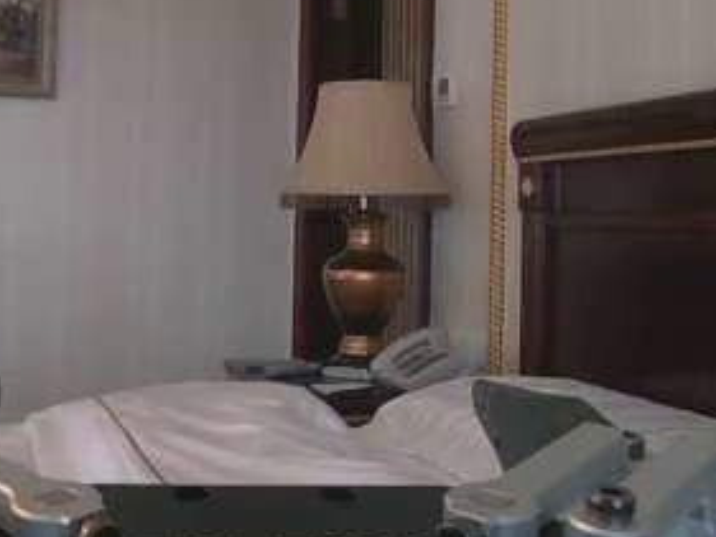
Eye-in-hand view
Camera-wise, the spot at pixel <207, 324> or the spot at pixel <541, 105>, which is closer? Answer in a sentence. Pretty sure it's the spot at pixel <541, 105>.
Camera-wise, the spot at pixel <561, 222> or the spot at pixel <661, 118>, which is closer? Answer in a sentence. Pretty sure it's the spot at pixel <661, 118>.
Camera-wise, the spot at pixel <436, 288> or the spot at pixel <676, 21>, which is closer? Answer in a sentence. Pretty sure it's the spot at pixel <676, 21>.
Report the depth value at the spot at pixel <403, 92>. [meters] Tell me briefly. About 2.55 m from the camera.
